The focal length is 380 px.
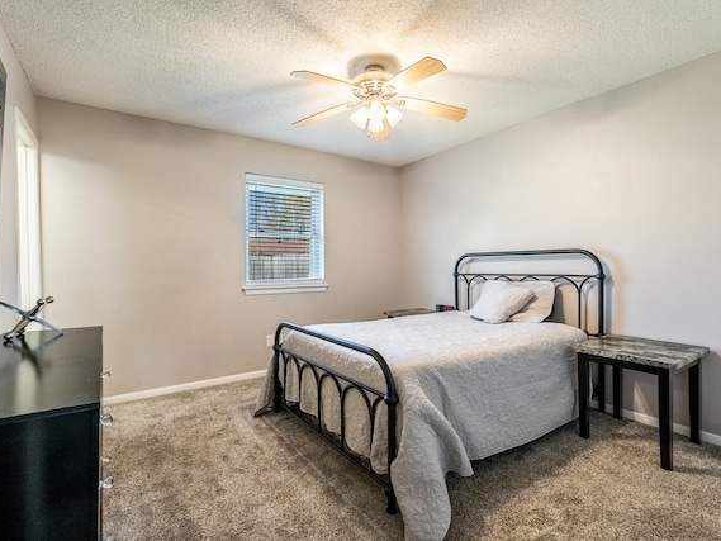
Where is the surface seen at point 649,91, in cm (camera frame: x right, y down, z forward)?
(198, -122, 251)

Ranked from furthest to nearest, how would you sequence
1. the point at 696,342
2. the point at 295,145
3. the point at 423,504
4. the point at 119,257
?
the point at 295,145, the point at 119,257, the point at 696,342, the point at 423,504

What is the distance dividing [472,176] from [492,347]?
224 cm

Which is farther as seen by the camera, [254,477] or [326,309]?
[326,309]

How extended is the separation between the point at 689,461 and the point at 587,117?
2.41m

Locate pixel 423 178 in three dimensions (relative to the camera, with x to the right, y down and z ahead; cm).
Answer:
(76, -109, 447)

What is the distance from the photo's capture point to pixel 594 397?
283 cm

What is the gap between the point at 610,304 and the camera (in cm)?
275

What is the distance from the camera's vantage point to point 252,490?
1923 millimetres

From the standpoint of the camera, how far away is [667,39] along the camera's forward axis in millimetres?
2092

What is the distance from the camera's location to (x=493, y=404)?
2.01 meters

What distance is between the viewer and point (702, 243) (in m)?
2.28

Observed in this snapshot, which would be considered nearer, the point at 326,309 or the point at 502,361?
the point at 502,361

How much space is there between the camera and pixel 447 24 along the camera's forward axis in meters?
1.99

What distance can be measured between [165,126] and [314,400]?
2.71 metres

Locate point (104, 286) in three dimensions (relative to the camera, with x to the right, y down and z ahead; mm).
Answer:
(-2062, 133, 3173)

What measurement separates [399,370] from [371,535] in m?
0.67

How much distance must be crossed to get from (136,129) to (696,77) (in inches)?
162

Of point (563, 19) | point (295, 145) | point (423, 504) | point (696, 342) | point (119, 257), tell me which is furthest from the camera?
point (295, 145)

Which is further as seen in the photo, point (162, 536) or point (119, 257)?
point (119, 257)

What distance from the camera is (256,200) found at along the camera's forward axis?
391cm

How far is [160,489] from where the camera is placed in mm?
1965

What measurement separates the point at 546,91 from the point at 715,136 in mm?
1072
